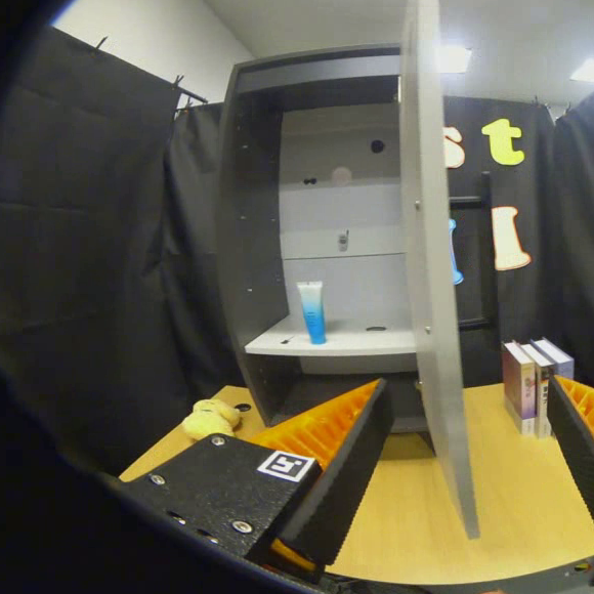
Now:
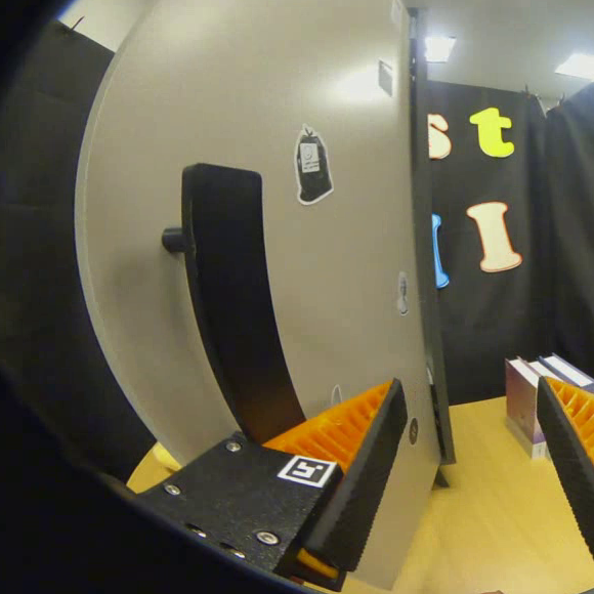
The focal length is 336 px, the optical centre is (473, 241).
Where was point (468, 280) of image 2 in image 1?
[480, 278]
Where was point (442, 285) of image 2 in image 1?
[457, 282]
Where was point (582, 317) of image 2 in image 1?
[586, 314]
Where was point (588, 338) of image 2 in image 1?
[593, 334]
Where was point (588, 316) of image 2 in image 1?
[591, 312]
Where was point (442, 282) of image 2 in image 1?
[457, 279]
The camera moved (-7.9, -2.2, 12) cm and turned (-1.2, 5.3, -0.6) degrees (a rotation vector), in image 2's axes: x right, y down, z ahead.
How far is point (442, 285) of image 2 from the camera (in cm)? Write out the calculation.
Match in image 1: (457, 282)
Lens distortion: too large to triangulate
Depth by eye ≈ 134.5 cm
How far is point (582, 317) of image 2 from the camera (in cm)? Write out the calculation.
Match in image 1: (586, 314)
Lens distortion: too large to triangulate
Depth by eye ≈ 121.2 cm
